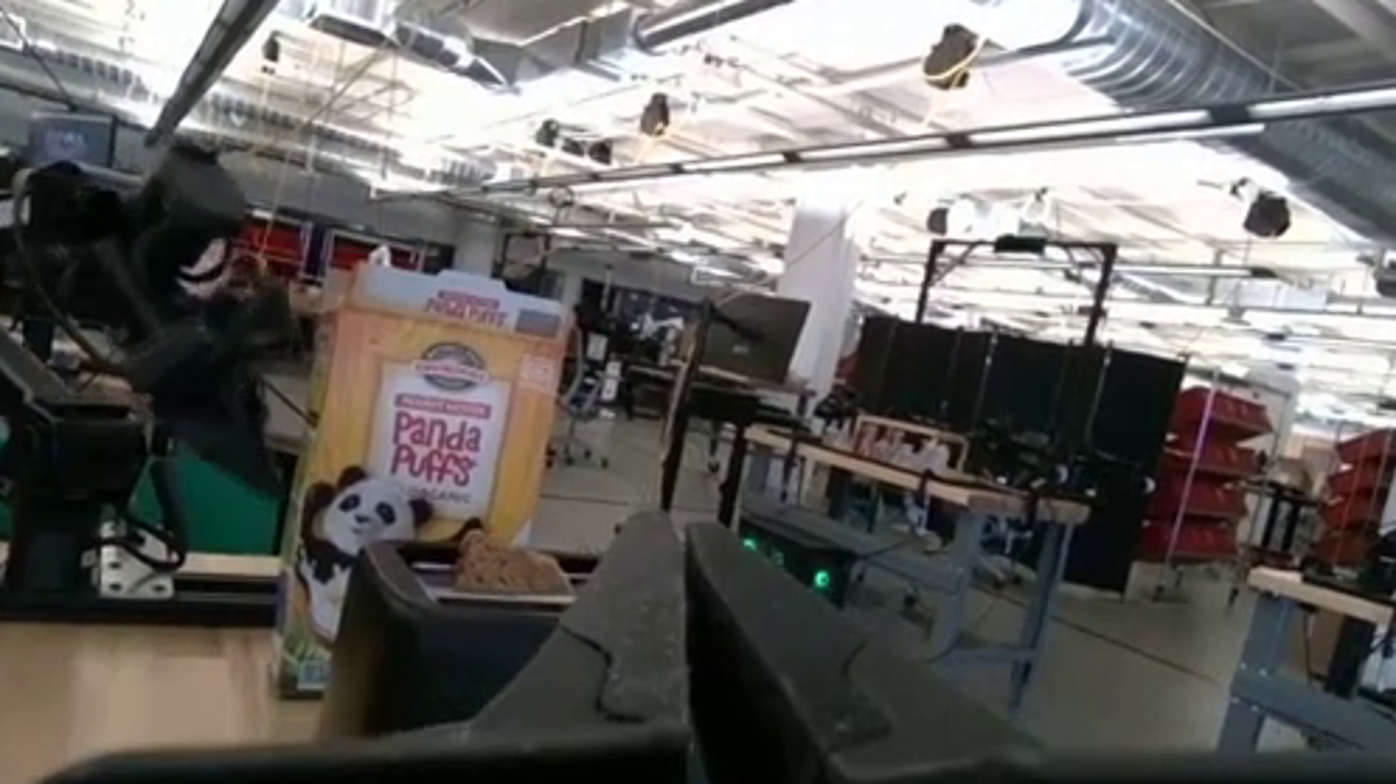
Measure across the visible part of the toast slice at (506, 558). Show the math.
Physical size ≈ 4.9 cm
Opposite edges: (457, 555), (555, 561)
Size in pixels = sqrt((555 - 457)^2 + (561 - 555)^2) = 98 px
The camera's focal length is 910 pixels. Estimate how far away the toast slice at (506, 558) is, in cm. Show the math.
Depth = focal length * physical size / size in pixels = 910 * 4.9 / 98 = 45.5 cm
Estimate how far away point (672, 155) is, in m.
5.334
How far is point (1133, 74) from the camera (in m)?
3.678
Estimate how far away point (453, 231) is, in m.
5.319
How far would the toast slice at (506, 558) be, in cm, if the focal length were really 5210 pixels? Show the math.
Depth = focal length * physical size / size in pixels = 5210 * 4.9 / 98 = 260.5 cm
